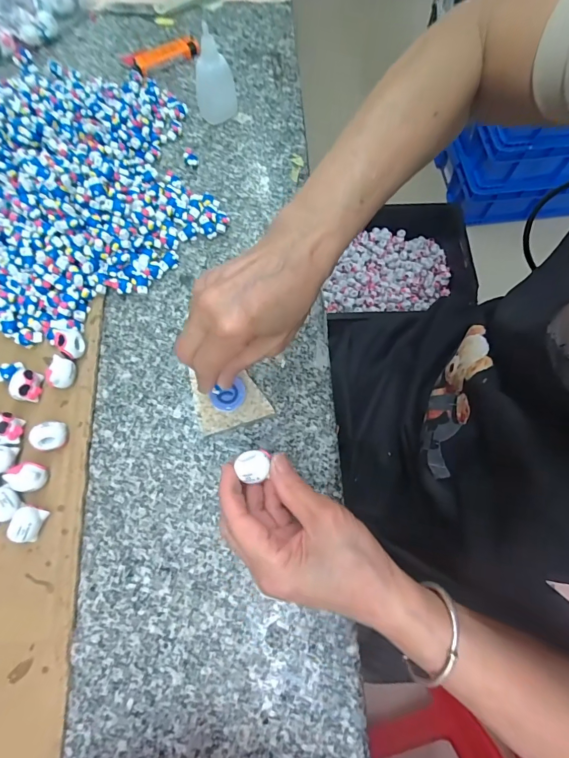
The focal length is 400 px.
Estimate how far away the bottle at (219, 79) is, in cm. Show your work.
Opposite edges: (203, 20), (218, 124)
Actual size ≈ 11.6 cm
Size in the image = sqrt((218 - 203)^2 + (124 - 20)^2) = 105 px
Depth = focal length * actual size / size in the image = 400 * 11.6 / 105 = 44.2 cm
